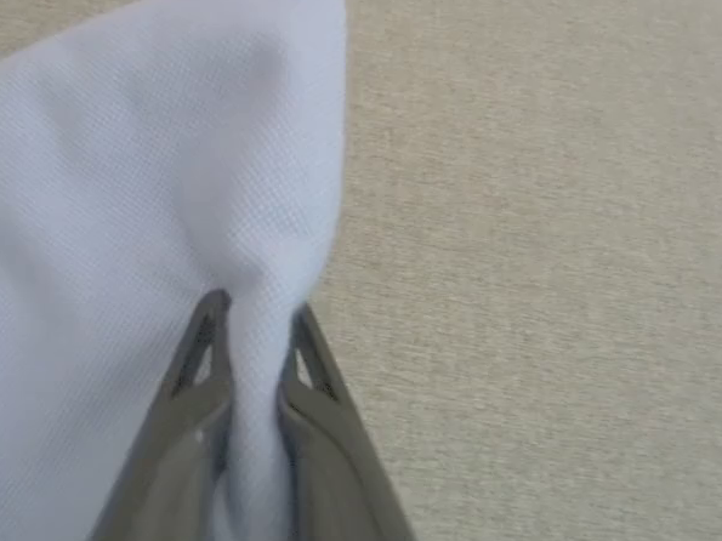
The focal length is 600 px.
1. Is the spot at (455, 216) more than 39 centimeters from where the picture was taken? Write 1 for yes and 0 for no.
0
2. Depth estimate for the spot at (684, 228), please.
26.9 centimeters.
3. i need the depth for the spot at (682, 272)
26.0 centimeters.
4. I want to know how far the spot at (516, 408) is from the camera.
21.3 centimeters.
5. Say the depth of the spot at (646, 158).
27.6 centimeters.
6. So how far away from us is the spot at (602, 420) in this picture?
22.4 centimeters.
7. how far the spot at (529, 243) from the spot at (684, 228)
7.3 centimeters.
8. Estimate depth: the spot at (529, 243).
23.8 centimeters.
